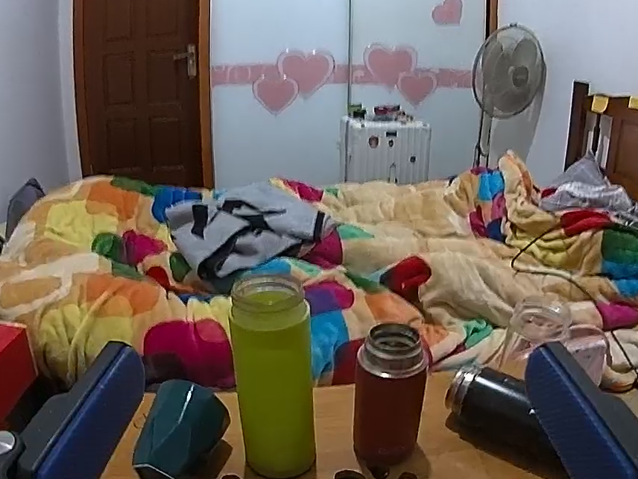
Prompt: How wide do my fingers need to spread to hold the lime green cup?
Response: My estimate is 6 centimetres.

